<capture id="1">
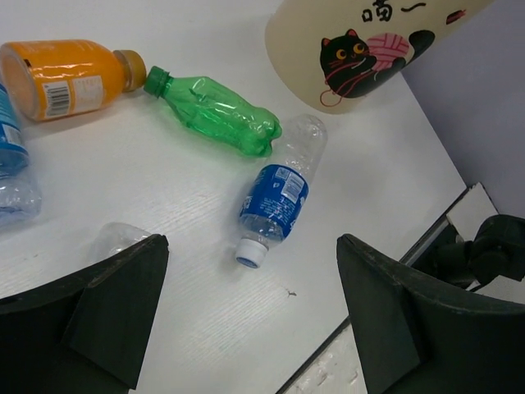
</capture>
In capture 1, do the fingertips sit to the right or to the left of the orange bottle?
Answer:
right
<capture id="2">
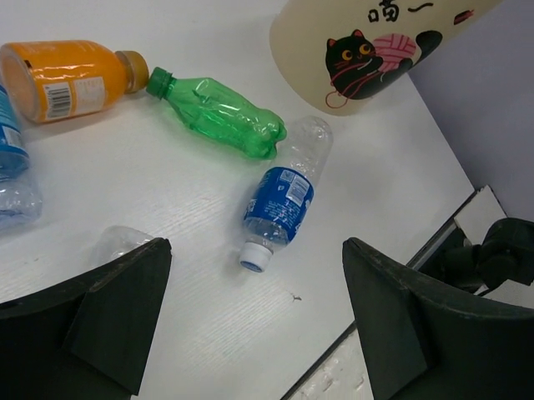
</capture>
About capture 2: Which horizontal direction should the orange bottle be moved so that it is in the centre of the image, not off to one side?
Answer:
right
